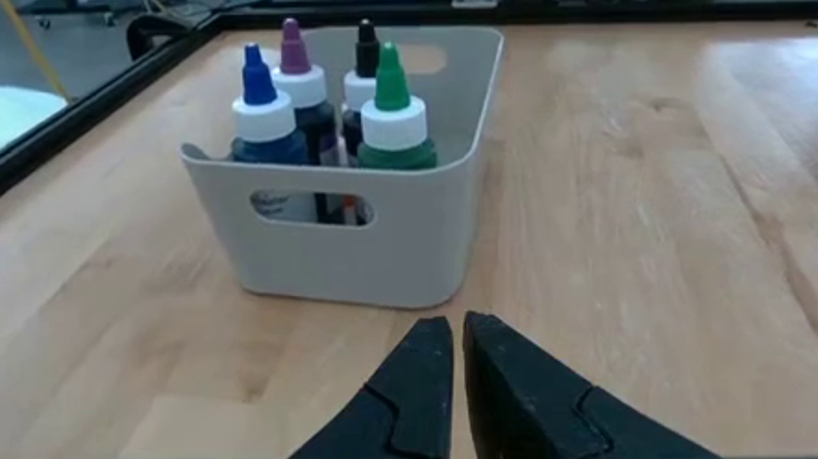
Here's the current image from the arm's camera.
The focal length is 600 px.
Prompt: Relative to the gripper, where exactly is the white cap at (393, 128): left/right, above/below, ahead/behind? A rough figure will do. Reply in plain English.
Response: About 0in left, 0in up and 6in forward.

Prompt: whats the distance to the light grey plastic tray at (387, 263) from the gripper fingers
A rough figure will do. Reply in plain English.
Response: approx 6in

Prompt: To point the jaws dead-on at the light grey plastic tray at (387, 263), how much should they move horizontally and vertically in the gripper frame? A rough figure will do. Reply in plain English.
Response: You'd move 1in left and 2in down.

